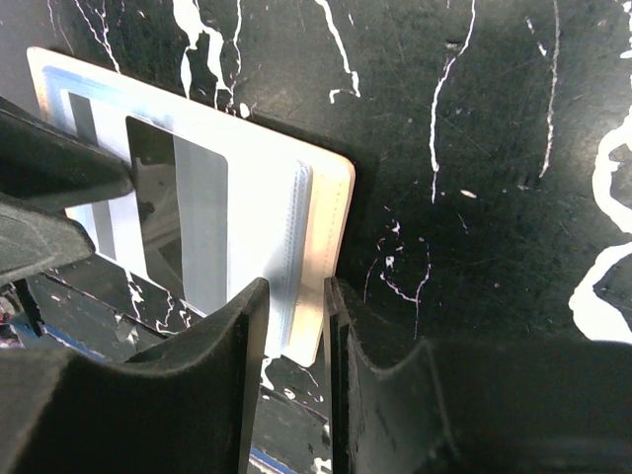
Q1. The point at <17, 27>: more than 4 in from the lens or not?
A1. Yep.

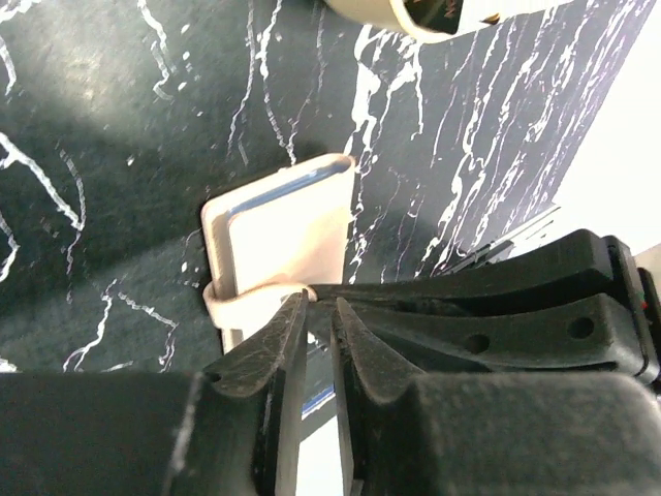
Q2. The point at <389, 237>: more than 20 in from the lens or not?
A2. Nope.

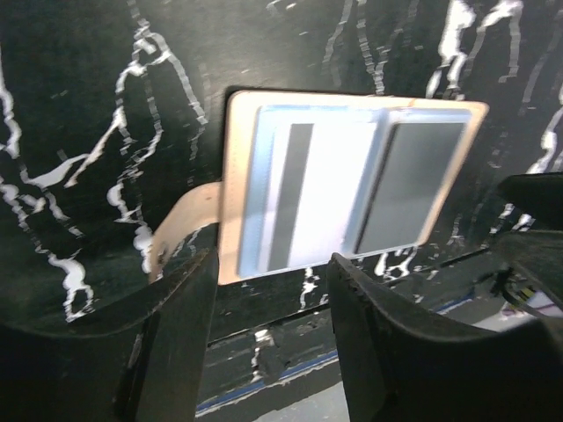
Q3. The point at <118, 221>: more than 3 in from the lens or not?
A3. Yep.

